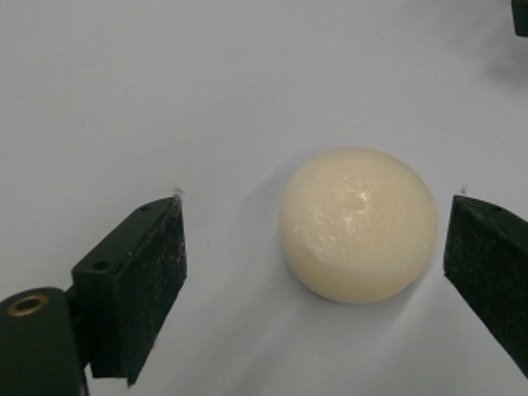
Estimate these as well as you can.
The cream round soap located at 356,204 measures 62 mm across.
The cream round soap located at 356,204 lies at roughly 144 mm from the camera.
